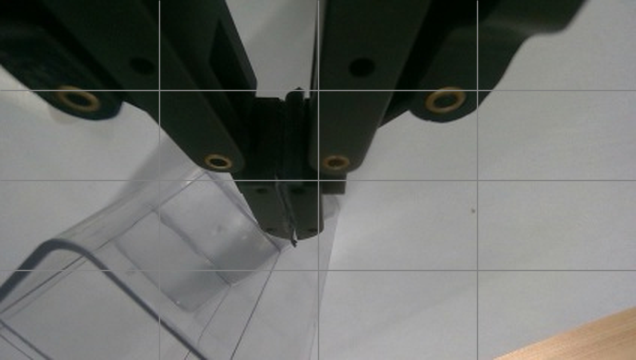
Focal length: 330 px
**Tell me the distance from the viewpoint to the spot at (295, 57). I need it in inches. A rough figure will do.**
5 in or so.

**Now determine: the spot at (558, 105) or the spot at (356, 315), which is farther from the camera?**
That would be the spot at (356, 315).

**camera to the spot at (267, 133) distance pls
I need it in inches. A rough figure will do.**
Roughly 4 in from the viewpoint.

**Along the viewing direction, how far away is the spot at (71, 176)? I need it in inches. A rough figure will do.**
Around 7 in.

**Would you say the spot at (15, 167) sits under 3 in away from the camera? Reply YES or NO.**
NO.

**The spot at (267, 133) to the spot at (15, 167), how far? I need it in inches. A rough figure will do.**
7 in or so.

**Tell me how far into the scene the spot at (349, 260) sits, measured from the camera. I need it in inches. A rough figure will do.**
I'd estimate 7 in.

